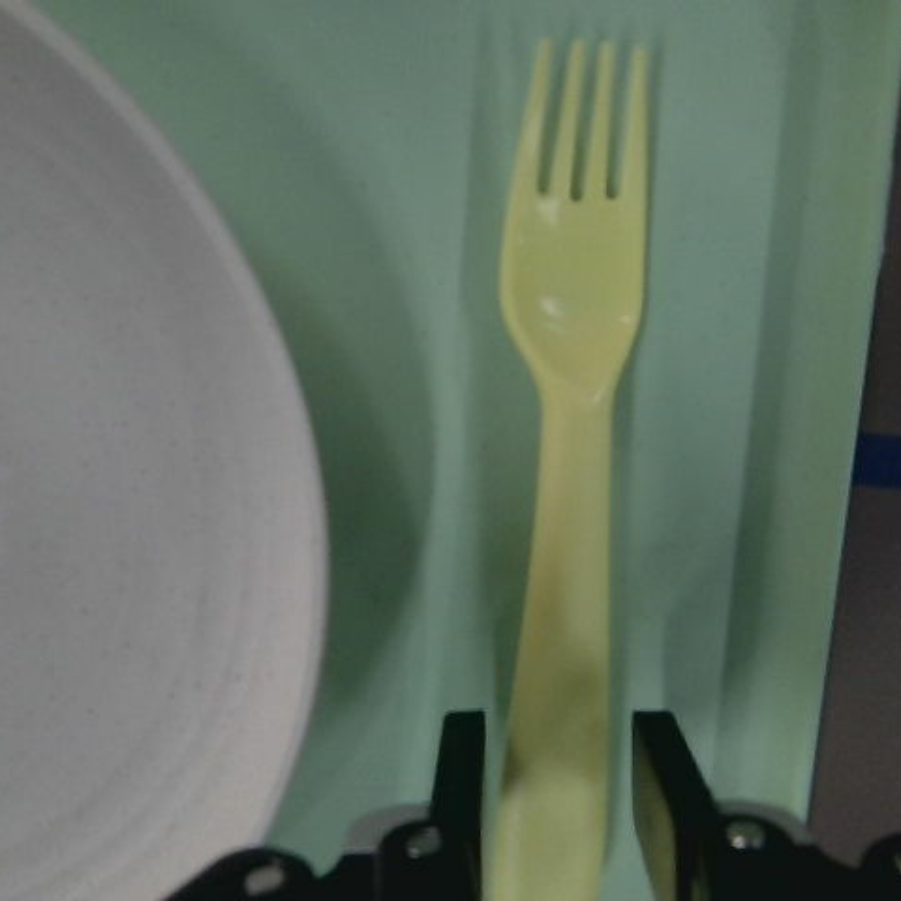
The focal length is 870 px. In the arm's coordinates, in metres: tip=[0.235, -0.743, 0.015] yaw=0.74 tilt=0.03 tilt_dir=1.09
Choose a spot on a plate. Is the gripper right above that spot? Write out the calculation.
Plate: at (61, 505)
Going straight down, the gripper lands at: (558, 767)
Error right in the image ≈ -0.089 m
Error up in the image ≈ 0.050 m
Image right, in the arm's axes = (cos(yaw), sin(yaw)) = (cos(0.74), sin(0.74)) = (0.738, 0.674)
Image up, in the arm's axes = (-sin(yaw), cos(yaw)) = (-0.674, 0.738)
Move = error right × image right + error up × image up = -0.089 × (0.738, 0.674) + 0.050 × (-0.674, 0.738) = (-0.099, -0.023) m
Target = tip + move = (0.235, -0.743) + (-0.099, -0.023) = (0.136, -0.766) m
Length of the move = √((-0.099)² + (-0.023)²) = 0.102 m
Lined up (within 0.02 m)? 0.102 ≥ 0.02, so no
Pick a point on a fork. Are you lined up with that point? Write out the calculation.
Fork: at (577, 336)
Going straight down, the gripper lands at: (558, 767)
Error right in the image ≈ 0.004 m
Error up in the image ≈ 0.079 m
Image right, in the arm's axes = (cos(yaw), sin(yaw)) = (cos(0.74), sin(0.74)) = (0.738, 0.674)
Image up, in the arm's axes = (-sin(yaw), cos(yaw)) = (-0.674, 0.738)
Move = error right × image right + error up × image up = 0.004 × (0.738, 0.674) + 0.079 × (-0.674, 0.738) = (-0.050, 0.061) m
Target = tip + move = (0.235, -0.743) + (-0.050, 0.061) = (0.185, -0.682) m
Length of the move = √((-0.050)² + 0.061²) = 0.079 m
Lined up (within 0.02 m)? 0.079 ≥ 0.02, so no
